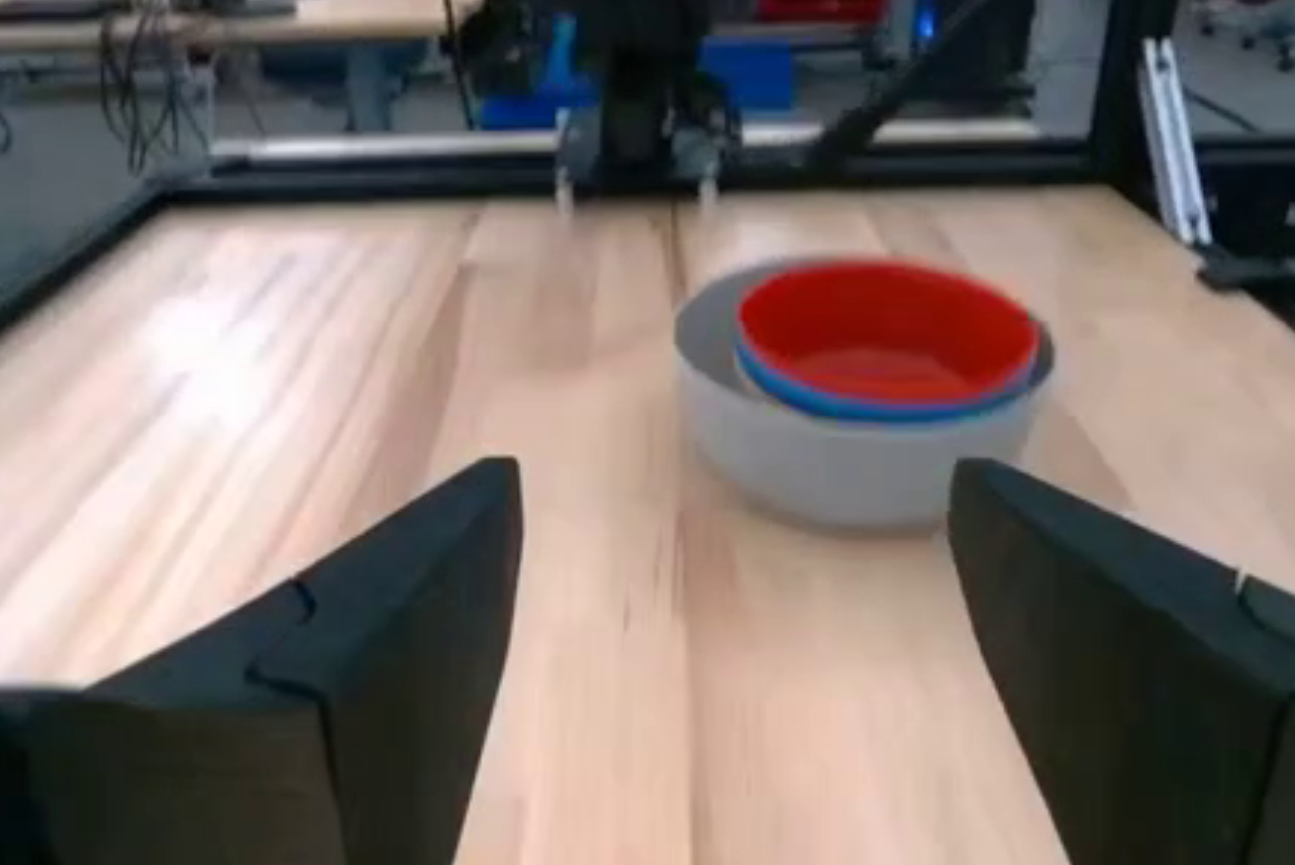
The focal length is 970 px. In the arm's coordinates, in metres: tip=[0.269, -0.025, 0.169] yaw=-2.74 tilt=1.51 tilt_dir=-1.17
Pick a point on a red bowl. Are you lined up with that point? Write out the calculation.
Red bowl: pixel (892, 328)
Where the gripper would land if lowered straight down: below the picture
Gap right in the picture ≈ 0.095 m
Gap up in the picture ≈ 0.313 m
Picture right, in the arm's axes = (cos(yaw), sin(yaw)) = (cos(-2.74), sin(-2.74)) = (-0.920, -0.391)
Picture up, in the arm's axes = (-sin(yaw), cos(yaw)) = (0.391, -0.920)
Move = gap right × picture right + gap up × picture up = 0.095 × (-0.920, -0.391) + 0.313 × (0.391, -0.920) = (0.035, -0.325) m
Target = tip + move = (0.269, -0.025) + (0.035, -0.325) = (0.304, -0.350) m
Distance to move = √(0.035² + (-0.325)²) = 0.327 m
Lined up (within 0.02 m)? 0.327 ≥ 0.02, so no
